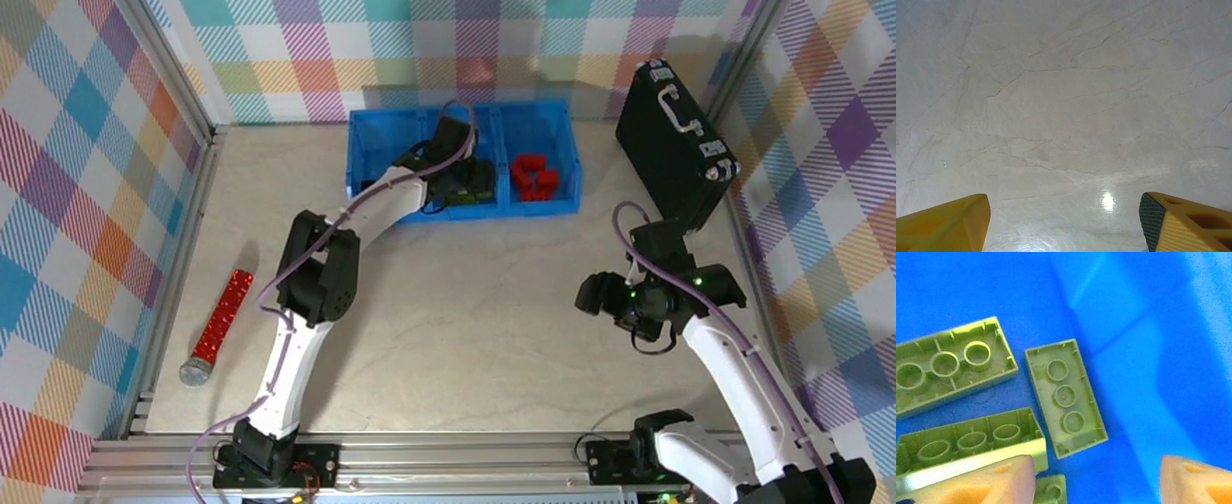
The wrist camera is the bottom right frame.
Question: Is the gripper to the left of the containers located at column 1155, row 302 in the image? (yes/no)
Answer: Yes

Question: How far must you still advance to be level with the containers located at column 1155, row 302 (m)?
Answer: 0.038

